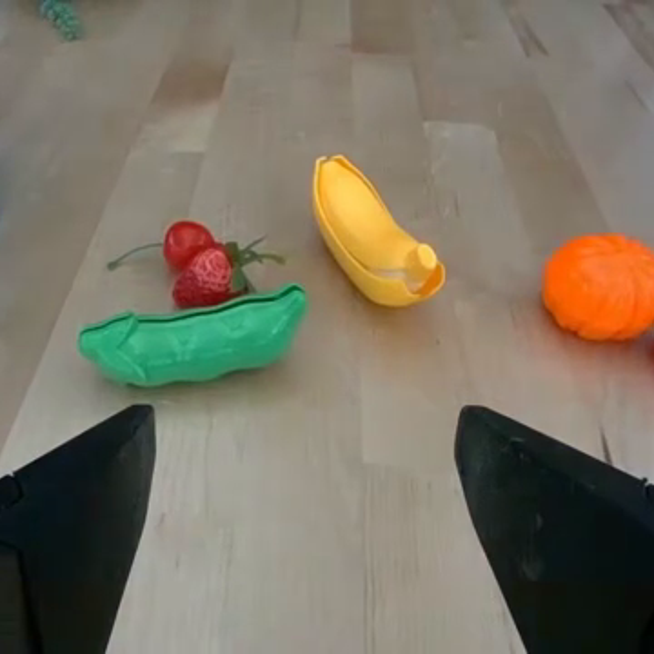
How far is it from the fingertips to the pea pod at (188, 346)? [cm] Use a full sentence. The distance separating the pea pod at (188, 346) from the fingertips is 12.5 cm.
Sideways distance, fingertips to the banana at (389, 264)? [cm] Use a full sentence. The lateral shift required before the jaws line up with the banana at (389, 264) is 4.8 cm right.
what's the forward distance to the banana at (389, 264) from the fingertips along the tool axis
[cm] Use a full sentence. Looking down the gripper's axis, the fingertips are behind the banana at (389, 264) by 15.0 cm.
Tell me how far into the scene the orange pumpkin at (607, 282) sits, measured from the camera. [cm] Use a full sentence. The distance from the camera to the orange pumpkin at (607, 282) is 24.5 cm.
Would you say the orange pumpkin at (607, 282) is left or right of the gripper? Use a full sentence. From the hand's current position, the orange pumpkin at (607, 282) is to the right.
